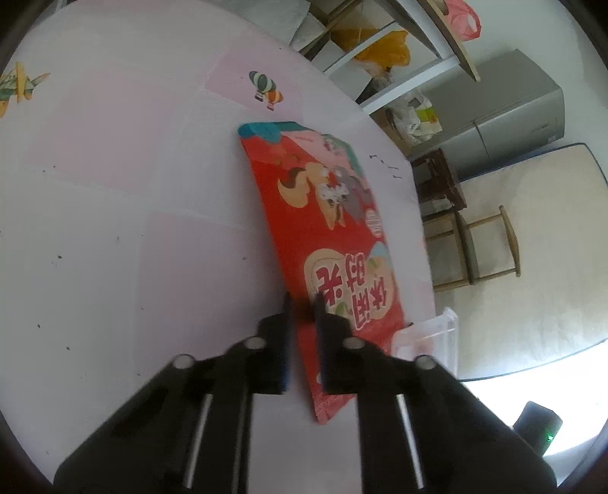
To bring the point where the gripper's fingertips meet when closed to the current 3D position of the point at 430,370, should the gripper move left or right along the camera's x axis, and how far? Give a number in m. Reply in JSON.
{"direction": "right", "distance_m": 0.042}

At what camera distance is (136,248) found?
85 millimetres

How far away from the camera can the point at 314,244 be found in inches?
5.63

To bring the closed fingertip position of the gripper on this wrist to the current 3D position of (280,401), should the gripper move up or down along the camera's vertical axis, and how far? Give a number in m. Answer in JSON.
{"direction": "down", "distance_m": 0.053}

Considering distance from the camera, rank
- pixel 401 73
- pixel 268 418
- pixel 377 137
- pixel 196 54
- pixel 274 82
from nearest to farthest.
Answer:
pixel 268 418 < pixel 196 54 < pixel 274 82 < pixel 377 137 < pixel 401 73

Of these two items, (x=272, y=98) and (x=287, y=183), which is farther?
(x=272, y=98)

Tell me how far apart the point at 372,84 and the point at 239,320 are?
1.61 metres

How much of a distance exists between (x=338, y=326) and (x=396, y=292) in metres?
0.12

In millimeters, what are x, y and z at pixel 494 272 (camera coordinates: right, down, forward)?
(1240, 202, 1154)

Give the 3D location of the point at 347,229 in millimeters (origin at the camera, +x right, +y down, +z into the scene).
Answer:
(31, -9, 169)

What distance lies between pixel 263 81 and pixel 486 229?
5.567 feet

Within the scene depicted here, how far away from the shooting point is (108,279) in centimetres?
7.2

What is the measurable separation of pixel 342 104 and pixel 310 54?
111.3cm

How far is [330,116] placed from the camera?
0.24m

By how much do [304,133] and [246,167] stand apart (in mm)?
65

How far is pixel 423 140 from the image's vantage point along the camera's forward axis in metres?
1.40

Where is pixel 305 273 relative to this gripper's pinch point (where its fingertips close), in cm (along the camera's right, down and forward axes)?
(0.0, -1.7, 0.3)

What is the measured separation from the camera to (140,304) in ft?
0.26

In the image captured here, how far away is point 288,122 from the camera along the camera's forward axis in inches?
6.89

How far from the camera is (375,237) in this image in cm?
19.3

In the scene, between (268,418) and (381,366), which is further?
(268,418)

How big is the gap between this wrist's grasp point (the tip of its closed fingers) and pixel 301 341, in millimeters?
23

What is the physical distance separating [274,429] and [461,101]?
2.04 m

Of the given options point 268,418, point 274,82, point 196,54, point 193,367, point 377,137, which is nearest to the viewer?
point 193,367

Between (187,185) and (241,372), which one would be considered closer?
(241,372)

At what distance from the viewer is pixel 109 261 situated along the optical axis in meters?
0.07

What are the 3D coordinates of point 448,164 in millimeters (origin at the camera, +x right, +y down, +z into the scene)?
(855, -464, 1155)
